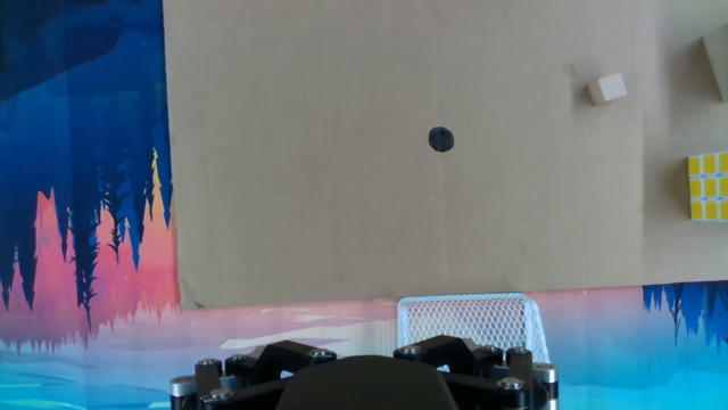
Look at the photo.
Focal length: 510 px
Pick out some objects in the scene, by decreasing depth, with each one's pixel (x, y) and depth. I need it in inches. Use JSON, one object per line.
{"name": "white mesh basket", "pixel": [505, 321], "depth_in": 17.5}
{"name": "black round disc", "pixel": [440, 138], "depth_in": 17.3}
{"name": "brown cardboard sheet", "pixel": [322, 149], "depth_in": 17.3}
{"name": "small wooden cube", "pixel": [603, 90], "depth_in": 16.6}

